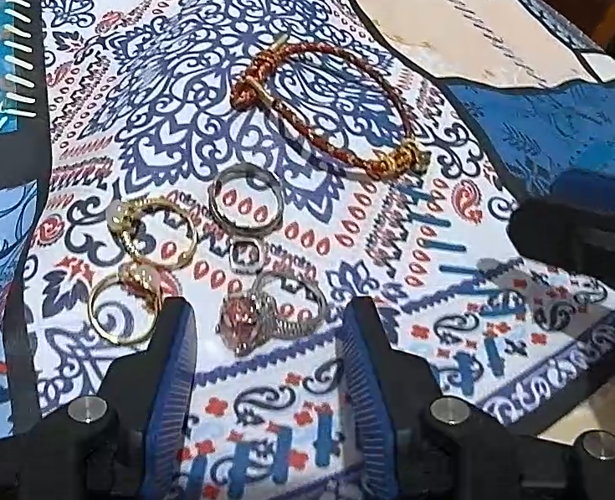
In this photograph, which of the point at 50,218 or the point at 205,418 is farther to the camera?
the point at 50,218

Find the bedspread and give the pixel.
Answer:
[545,122]

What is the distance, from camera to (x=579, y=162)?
0.209 metres

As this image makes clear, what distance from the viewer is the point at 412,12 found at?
270 mm

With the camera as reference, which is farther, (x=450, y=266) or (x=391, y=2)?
(x=391, y=2)

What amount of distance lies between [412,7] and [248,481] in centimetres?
26.9

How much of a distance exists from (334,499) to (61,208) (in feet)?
0.359

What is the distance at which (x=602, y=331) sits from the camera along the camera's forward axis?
13.5 cm

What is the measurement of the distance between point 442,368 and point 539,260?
42 mm

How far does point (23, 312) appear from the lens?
12.0 cm

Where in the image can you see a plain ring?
(244, 193)

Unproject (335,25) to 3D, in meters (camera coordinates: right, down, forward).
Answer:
(0.014, -0.100, 0.215)

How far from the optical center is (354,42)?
0.217 metres

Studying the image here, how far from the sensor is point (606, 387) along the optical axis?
0.121 metres

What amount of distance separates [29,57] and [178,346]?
0.182 m

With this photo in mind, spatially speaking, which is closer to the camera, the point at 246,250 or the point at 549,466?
the point at 549,466

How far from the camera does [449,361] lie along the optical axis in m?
0.131

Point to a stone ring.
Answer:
[265, 309]

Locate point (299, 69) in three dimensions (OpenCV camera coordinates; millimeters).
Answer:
(-3, -65, 179)

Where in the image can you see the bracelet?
(325, 108)

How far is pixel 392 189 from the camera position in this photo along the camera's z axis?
16.7cm
